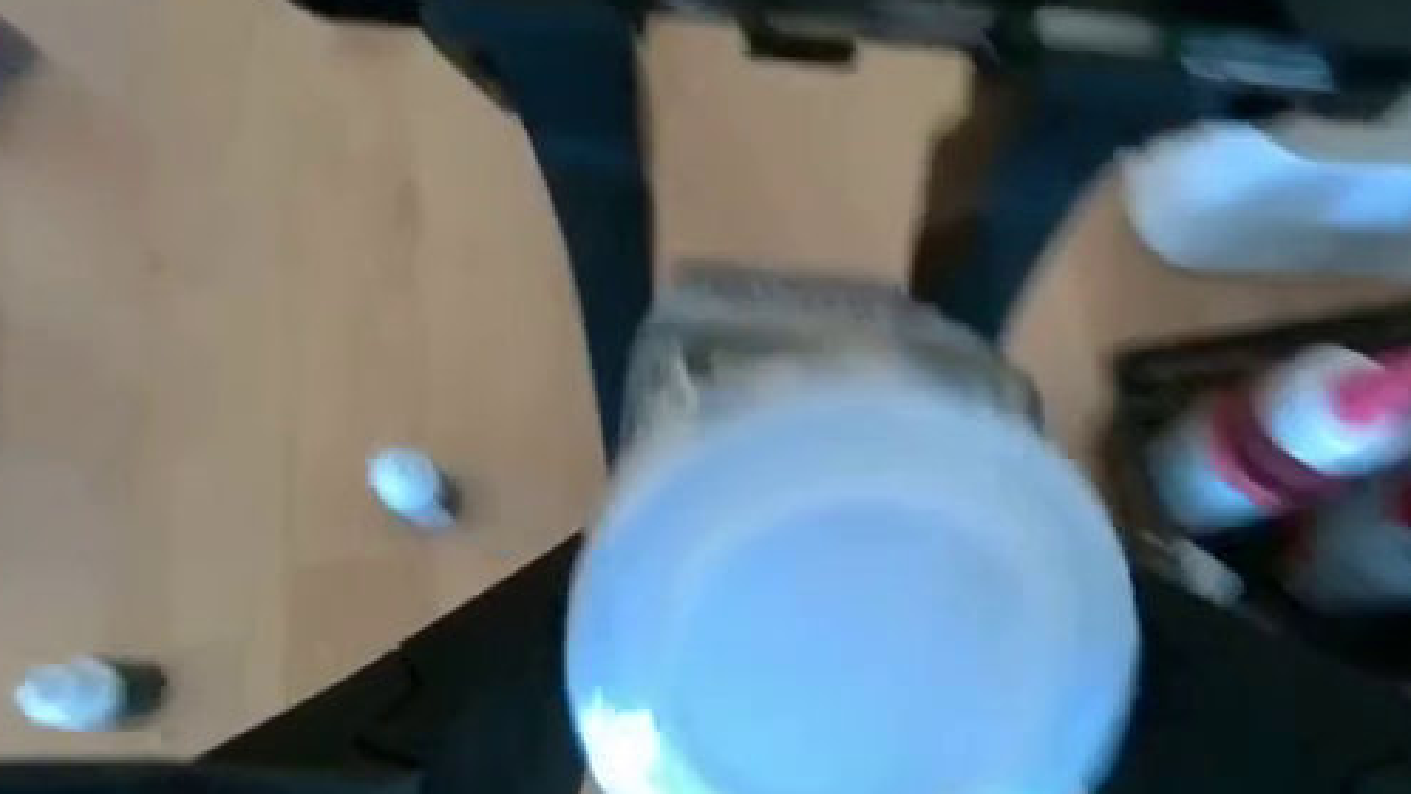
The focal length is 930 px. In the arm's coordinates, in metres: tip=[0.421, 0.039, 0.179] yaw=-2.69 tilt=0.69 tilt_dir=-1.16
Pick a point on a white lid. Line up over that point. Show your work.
White lid: pixel (842, 659)
Going straight down, the gripper lands at: (835, 576)
Error right in the image ≈ -0.006 m
Error up in the image ≈ -0.013 m
Image right, in the arm's axes = (cos(yaw), sin(yaw)) = (cos(-2.69), sin(-2.69)) = (-0.900, -0.436)
Image up, in the arm's axes = (-sin(yaw), cos(yaw)) = (0.436, -0.900)
Move = error right · image right + error up · image up = -0.006 · (-0.900, -0.436) + (-0.013) · (0.436, -0.900) = (0.000, 0.014) m
Target = tip + move = (0.421, 0.039) + (0.000, 0.014) = (0.421, 0.053) m
Distance to move = √(0.000² + 0.014²) = 0.014 m
Lined up to begin with (within 0.02 m)? 0.014 < 0.02, so yes
